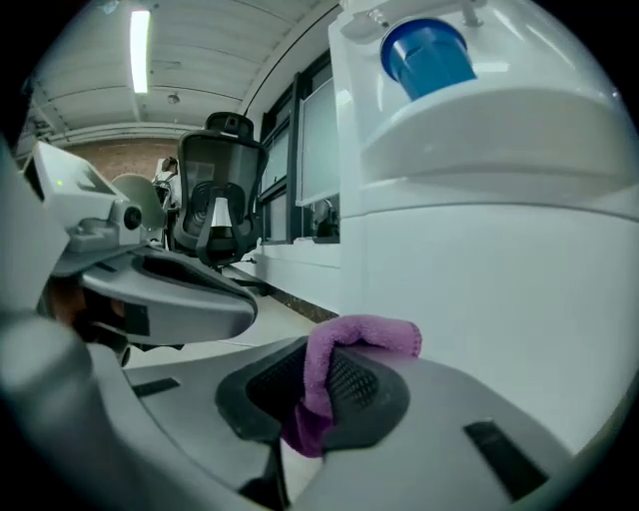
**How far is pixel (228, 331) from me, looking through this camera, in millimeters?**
approx. 72 mm

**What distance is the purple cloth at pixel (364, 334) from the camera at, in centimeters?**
approx. 8.0 cm

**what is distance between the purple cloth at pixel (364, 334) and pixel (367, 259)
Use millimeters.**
approx. 59 mm

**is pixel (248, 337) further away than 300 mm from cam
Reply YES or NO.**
YES

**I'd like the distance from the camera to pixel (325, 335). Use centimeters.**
approx. 8.2 cm

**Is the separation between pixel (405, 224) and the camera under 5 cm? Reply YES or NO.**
NO

